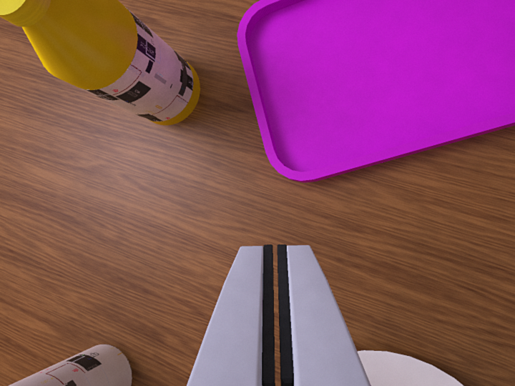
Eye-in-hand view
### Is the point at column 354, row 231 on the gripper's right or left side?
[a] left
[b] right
[b] right

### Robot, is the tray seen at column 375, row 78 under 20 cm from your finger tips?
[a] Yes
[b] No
[b] No

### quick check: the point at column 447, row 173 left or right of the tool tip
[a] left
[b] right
[b] right

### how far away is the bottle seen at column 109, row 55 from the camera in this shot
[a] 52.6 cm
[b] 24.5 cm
[b] 24.5 cm

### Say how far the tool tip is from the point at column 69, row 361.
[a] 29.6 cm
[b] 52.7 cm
[a] 29.6 cm

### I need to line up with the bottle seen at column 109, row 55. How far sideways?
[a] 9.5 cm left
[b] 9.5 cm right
[a] 9.5 cm left

